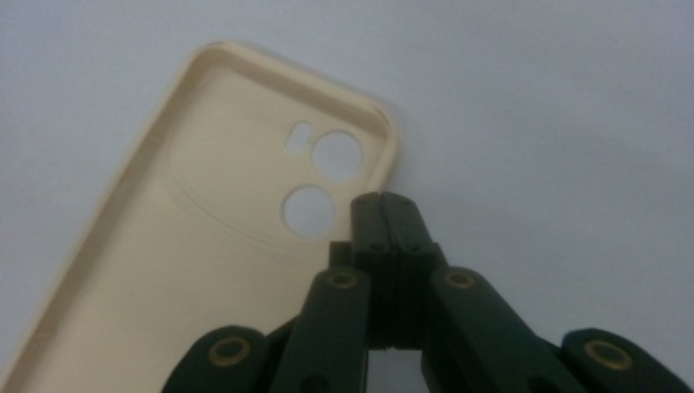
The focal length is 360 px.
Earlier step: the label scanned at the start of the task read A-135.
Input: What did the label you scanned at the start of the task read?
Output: A-135
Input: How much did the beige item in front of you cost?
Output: Can't tell from the photo.
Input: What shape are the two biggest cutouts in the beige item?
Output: The two biggest cutouts are round.
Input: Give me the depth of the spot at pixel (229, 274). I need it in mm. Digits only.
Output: 120
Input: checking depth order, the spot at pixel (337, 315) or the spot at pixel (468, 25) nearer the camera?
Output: spot at pixel (337, 315)
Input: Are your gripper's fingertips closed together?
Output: Yes, the two fingertips are touching or nearly touching.
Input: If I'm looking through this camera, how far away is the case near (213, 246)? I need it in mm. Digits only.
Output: 122
